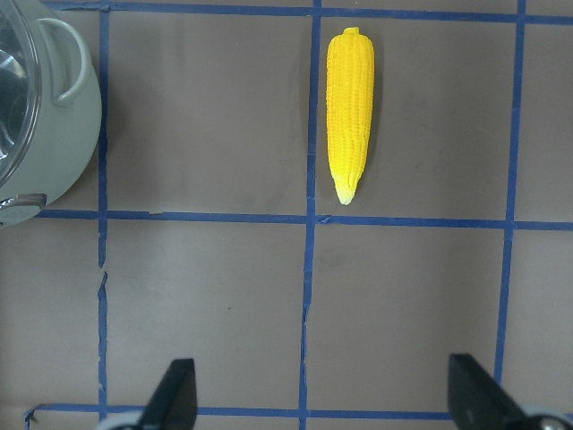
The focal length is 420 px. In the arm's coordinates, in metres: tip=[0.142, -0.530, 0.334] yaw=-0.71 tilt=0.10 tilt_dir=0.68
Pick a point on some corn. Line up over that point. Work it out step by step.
Corn: at (351, 49)
Spot straight below the gripper: (296, 262)
Gap right in the picture ≈ 0.061 m
Gap up in the picture ≈ 0.228 m
Picture right, in the arm's axes = (cos(yaw), sin(yaw)) = (cos(-0.71), sin(-0.71)) = (0.758, -0.652)
Picture up, in the arm's axes = (-sin(yaw), cos(yaw)) = (0.652, 0.758)
Move = gap right × picture right + gap up × picture up = 0.061 × (0.758, -0.652) + 0.228 × (0.652, 0.758) = (0.195, 0.133) m
New position = tip + move = (0.142, -0.530) + (0.195, 0.133) = (0.337, -0.397) m
Length of the move = √(0.195² + 0.133²) = 0.236 m
Lined up already (within 0.02 m)? 0.236 ≥ 0.02, so no
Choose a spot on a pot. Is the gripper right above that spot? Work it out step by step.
Pot: at (50, 100)
Spot straight below the gripper: (296, 262)
Gap right in the picture ≈ -0.212 m
Gap up in the picture ≈ 0.159 m
Picture right, in the arm's axes = (cos(yaw), sin(yaw)) = (cos(-0.71), sin(-0.71)) = (0.758, -0.652)
Picture up, in the arm's axes = (-sin(yaw), cos(yaw)) = (0.652, 0.758)
Move = gap right × picture right + gap up × picture up = -0.212 × (0.758, -0.652) + 0.159 × (0.652, 0.758) = (-0.057, 0.259) m
New position = tip + move = (0.142, -0.530) + (-0.057, 0.259) = (0.085, -0.271) m
Length of the move = √((-0.057)² + 0.259²) = 0.265 m
Lined up (within 0.02 m)? 0.265 ≥ 0.02, so no
